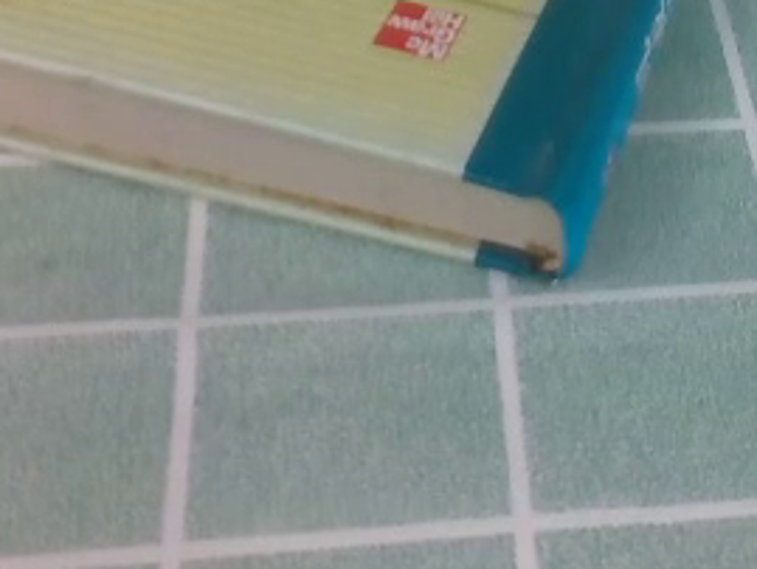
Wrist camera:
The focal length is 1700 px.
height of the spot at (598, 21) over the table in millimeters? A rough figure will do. It's 21 millimeters up.
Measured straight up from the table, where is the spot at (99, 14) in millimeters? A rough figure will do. Its height is 21 millimeters.
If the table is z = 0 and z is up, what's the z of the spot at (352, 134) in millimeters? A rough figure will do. It's 20 millimeters up.
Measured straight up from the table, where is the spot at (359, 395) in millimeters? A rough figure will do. It's 0 millimeters up.
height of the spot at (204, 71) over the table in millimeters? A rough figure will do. Its height is 21 millimeters.
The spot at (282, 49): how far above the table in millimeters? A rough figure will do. It's 21 millimeters up.
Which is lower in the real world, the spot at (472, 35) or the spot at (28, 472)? The spot at (28, 472) is lower.
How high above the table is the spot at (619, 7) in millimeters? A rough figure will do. Its height is 21 millimeters.
